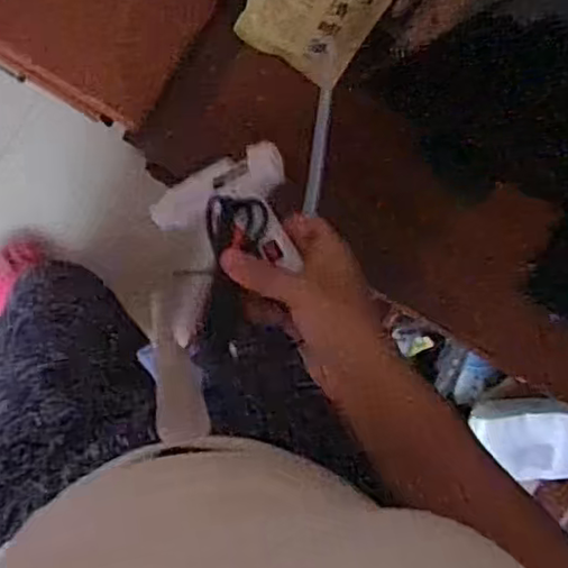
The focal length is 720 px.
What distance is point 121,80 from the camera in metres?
0.939

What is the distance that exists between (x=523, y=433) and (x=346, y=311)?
884 millimetres

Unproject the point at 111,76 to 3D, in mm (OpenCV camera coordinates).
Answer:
(-233, -281, 936)

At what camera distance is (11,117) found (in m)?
1.251

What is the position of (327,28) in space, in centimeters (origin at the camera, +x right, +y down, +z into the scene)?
(5.4, -32.9, 88.6)

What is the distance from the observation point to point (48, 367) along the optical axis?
0.683 meters

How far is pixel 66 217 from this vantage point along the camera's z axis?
1.318 m

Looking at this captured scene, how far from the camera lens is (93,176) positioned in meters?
1.304

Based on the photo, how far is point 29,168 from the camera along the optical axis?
4.216 feet

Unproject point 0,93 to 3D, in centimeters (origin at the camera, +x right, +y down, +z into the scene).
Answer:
(-50.2, -33.8, 123.0)

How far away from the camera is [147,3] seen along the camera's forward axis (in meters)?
0.889

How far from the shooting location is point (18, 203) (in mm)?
1298

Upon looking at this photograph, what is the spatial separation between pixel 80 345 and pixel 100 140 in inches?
26.26

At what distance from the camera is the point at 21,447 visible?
622 millimetres
